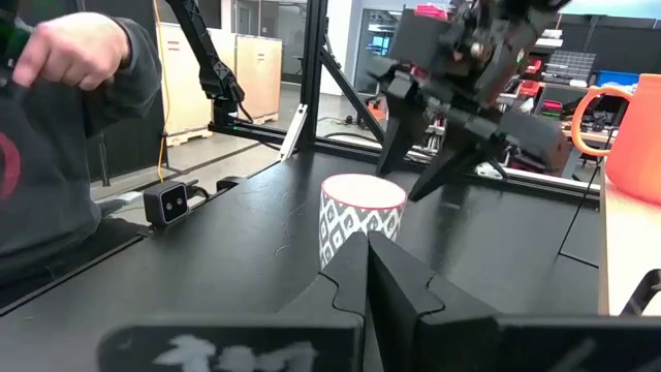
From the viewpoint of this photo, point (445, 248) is 449 mm away.
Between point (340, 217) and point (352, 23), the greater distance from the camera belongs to point (352, 23).
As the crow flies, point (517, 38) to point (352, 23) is 4569 mm.
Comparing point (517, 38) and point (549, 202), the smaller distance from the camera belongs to point (517, 38).
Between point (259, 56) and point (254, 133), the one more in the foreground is point (254, 133).
